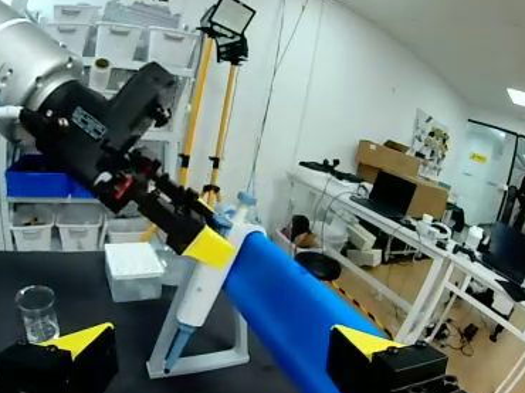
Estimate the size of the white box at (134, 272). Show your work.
True size ≈ 11.0 cm
Endpoints: (107, 274), (164, 271)
Size in the image = √((164 - 107)² + (274 - 271)²) = 57 px
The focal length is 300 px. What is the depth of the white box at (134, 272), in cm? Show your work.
Distance = focal length × true size / size in the image = 300 × 11.0 / 57 = 57.9 cm
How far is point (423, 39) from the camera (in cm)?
240.1
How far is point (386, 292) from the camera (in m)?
1.960
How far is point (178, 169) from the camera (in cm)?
190.3
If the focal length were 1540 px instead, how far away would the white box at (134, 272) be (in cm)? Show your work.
Distance = focal length × true size / size in the image = 1540 × 11.0 / 57 = 297.2 cm
